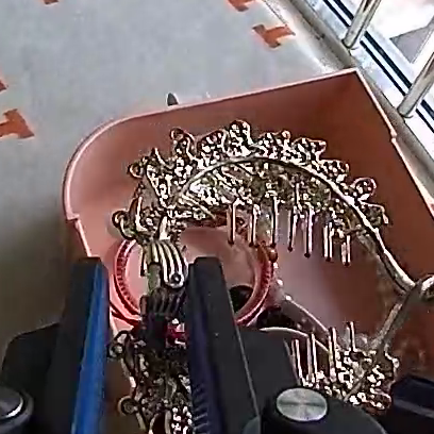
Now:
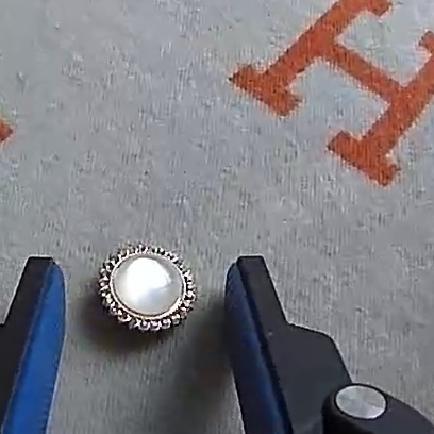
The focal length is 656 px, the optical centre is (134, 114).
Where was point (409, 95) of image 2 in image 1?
out of view
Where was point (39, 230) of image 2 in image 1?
out of view
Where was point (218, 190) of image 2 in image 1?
out of view
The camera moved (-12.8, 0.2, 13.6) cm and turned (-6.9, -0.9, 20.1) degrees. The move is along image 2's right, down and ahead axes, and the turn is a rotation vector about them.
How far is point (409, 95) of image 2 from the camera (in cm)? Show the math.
In image 1: out of view, so can't triangulate
Depth by eye: about 14.7 cm
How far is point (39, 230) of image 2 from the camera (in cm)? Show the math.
In image 1: out of view, so can't triangulate
Depth by eye: about 13.9 cm
